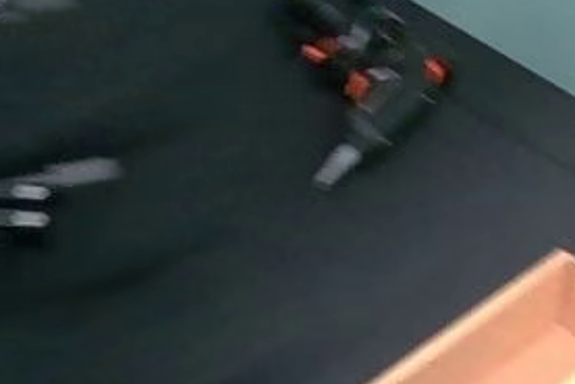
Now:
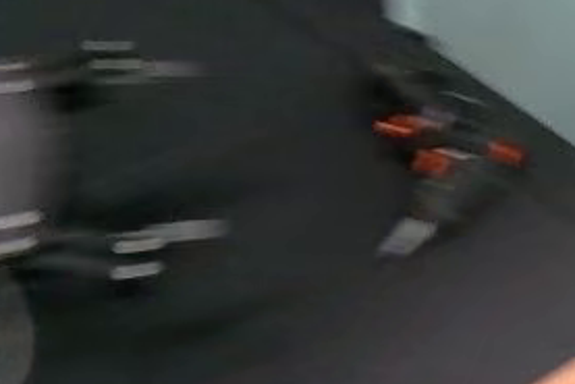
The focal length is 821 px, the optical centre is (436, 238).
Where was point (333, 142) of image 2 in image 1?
[254, 71]
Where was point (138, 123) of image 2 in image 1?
[42, 67]
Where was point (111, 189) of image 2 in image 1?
[17, 139]
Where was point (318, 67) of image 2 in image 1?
out of view
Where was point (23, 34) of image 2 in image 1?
out of view
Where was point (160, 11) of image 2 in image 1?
out of view
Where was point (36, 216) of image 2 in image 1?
out of view
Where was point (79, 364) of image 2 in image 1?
out of view
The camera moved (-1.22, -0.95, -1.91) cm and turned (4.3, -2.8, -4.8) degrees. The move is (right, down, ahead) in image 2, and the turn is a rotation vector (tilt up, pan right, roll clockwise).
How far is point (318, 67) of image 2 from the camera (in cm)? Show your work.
Same point in image 1: out of view, so can't triangulate
Estimated depth ≈ 56.5 cm
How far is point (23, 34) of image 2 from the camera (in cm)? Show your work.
Same point in image 1: out of view, so can't triangulate
Estimated depth ≈ 57.6 cm
